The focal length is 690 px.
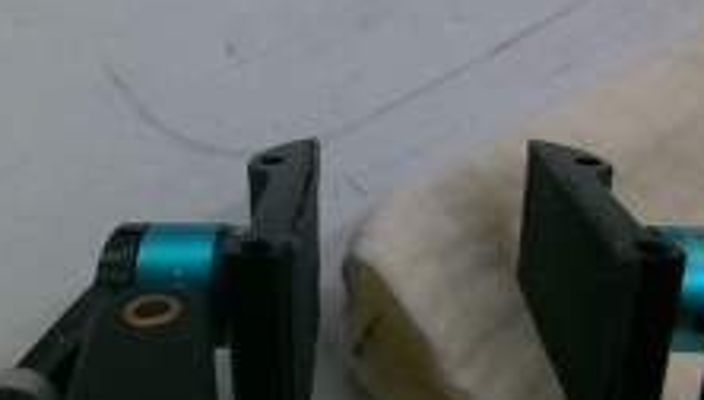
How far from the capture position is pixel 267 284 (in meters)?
0.072

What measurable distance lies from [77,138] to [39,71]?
0.059 feet

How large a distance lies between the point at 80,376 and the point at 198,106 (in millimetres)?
77

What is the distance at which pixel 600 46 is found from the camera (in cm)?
14.7

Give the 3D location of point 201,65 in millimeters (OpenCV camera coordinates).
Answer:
(-30, -27, 135)

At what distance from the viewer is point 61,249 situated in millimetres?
113

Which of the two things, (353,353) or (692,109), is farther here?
(692,109)

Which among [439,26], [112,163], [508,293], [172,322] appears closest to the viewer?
[172,322]

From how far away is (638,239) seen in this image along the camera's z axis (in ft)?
0.236

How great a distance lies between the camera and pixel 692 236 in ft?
0.262

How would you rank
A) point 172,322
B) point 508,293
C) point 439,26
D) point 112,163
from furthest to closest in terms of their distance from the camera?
point 439,26, point 112,163, point 508,293, point 172,322

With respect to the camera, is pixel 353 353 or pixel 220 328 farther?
pixel 353 353

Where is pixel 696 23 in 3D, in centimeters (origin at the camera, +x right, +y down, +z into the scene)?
(7.8, -4.0, 15.3)

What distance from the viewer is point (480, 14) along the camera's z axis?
0.487 feet

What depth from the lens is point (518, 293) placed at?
94 mm

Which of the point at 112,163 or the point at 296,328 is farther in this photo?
the point at 112,163

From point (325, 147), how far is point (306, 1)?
38mm

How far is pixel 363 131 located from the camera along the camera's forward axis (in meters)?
0.130

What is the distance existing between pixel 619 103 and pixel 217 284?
0.316 feet

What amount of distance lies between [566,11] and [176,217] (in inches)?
3.77

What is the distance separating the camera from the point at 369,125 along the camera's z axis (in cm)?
13.1

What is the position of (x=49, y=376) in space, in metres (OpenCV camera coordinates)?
(-0.029, 0.017, 0.067)
